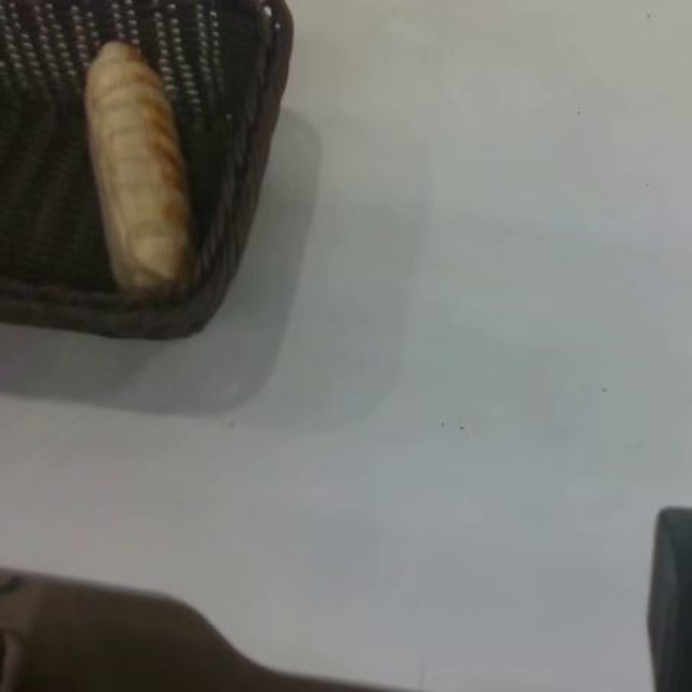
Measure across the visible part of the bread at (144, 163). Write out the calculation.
True span ≈ 4.1 cm
Edge pixels: (94, 173), (182, 157)
Apparent span = √((182 - 94)² + (173 - 157)²) = 89 px
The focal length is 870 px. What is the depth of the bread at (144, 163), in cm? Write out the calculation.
Depth = focal length × true span / apparent span = 870 × 4.1 / 89 = 40.1 cm
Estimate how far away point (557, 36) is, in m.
0.567
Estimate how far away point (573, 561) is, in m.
0.417
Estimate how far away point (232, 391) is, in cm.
44.7
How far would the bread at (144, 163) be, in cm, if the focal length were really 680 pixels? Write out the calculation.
Depth = focal length × true span / apparent span = 680 × 4.1 / 89 = 31.3 cm
